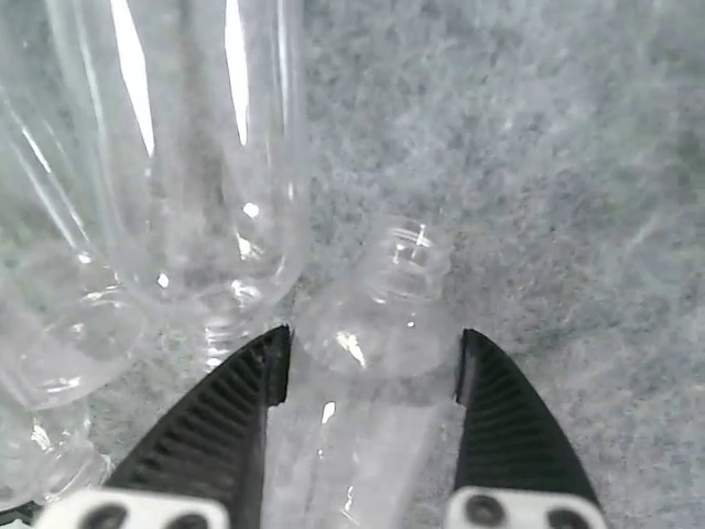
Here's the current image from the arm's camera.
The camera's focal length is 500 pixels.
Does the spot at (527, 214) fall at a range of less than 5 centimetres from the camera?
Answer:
no
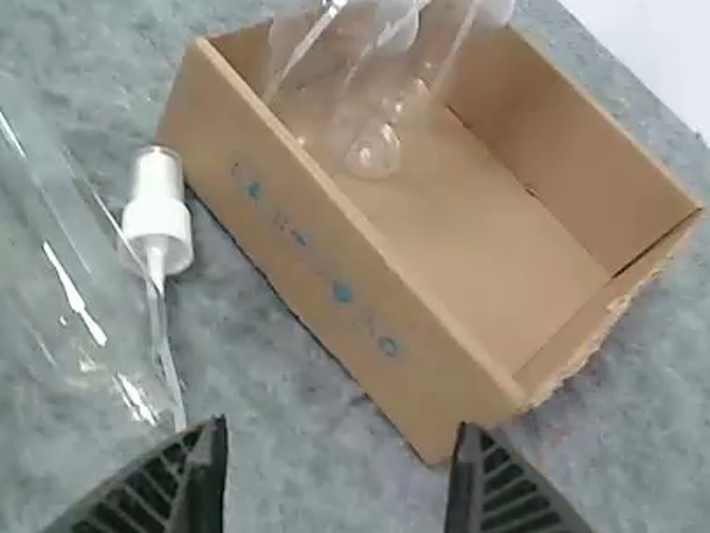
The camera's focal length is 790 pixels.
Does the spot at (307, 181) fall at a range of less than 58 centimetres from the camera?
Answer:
yes
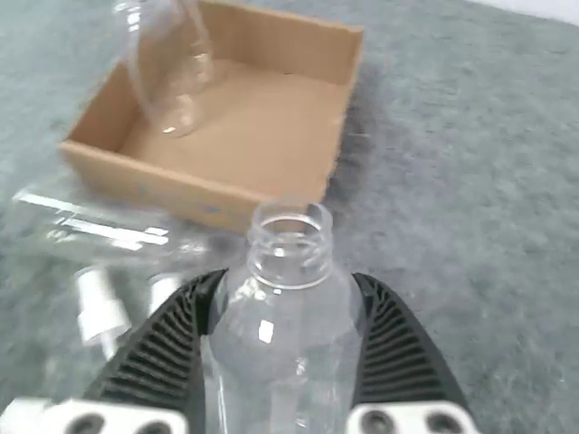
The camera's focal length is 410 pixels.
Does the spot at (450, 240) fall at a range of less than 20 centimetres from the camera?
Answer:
no
